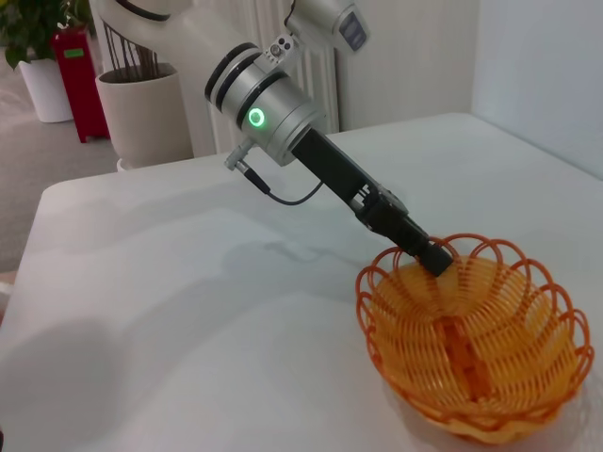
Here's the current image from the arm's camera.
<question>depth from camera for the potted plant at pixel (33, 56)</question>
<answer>About 130.2 inches</answer>
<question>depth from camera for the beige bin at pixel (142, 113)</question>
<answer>About 84.0 inches</answer>
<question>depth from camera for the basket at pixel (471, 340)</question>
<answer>About 15.1 inches</answer>
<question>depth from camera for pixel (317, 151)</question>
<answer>About 15.1 inches</answer>
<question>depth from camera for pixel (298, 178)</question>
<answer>About 27.0 inches</answer>
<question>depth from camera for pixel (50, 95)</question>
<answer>About 135.6 inches</answer>
